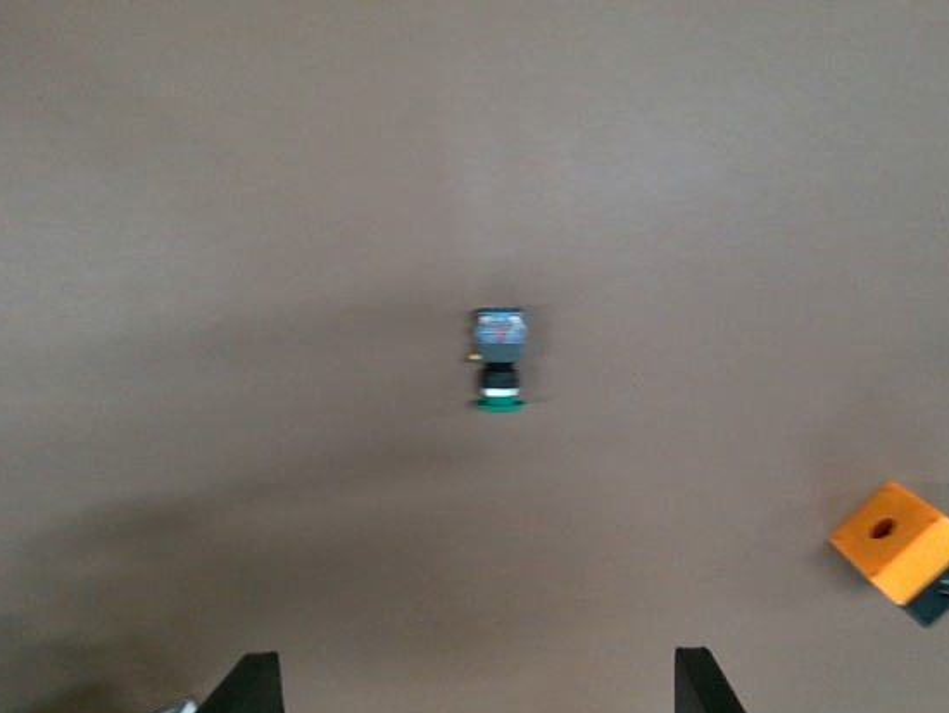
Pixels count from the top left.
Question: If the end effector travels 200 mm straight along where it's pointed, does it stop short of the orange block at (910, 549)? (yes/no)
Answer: yes

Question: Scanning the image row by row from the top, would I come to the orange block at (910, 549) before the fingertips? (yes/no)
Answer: yes

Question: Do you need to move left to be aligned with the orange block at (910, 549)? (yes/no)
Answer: no

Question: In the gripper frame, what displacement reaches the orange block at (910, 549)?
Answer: right by 302 mm, down by 77 mm, forward by 320 mm

